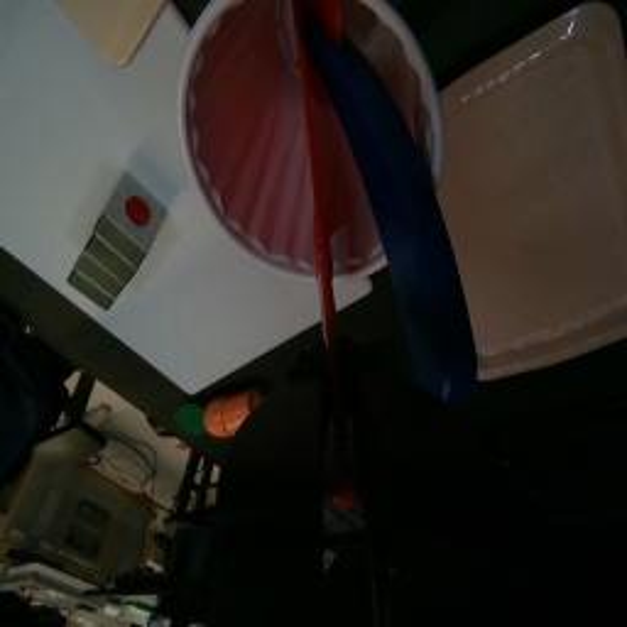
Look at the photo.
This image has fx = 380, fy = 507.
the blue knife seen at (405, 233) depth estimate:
14.5 cm
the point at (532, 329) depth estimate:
33.3 cm
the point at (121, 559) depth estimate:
254.1 cm
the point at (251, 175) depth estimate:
19.8 cm
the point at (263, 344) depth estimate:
41.6 cm
